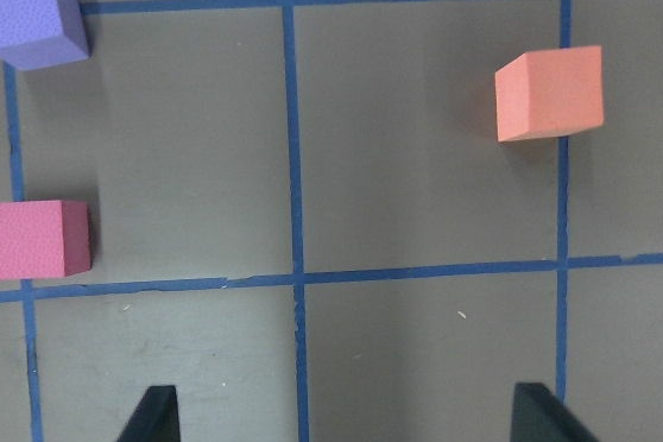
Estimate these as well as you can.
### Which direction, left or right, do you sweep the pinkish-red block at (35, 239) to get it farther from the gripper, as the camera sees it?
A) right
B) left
B

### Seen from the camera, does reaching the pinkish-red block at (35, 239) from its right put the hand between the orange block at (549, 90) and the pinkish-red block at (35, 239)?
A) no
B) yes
B

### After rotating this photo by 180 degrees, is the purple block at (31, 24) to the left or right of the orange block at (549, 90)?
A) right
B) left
A

